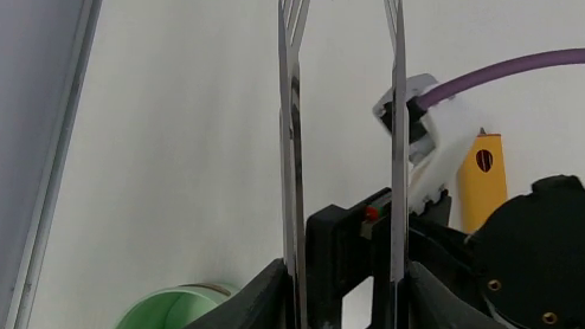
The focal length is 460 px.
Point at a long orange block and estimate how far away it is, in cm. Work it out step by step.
Position in the image: (482, 174)
Opposite edges: (458, 182), (505, 182)
Span in the image = 505 - 458 = 47 px
Actual span ≈ 5.3 cm
Distance from the camera = focal length × actual span / span in the image = 460 × 5.3 / 47 = 51.9 cm
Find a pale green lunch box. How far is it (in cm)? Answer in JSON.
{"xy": [162, 323], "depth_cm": 48.6}
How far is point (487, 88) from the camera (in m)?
0.571
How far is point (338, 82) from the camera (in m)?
0.553
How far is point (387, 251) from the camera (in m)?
0.248
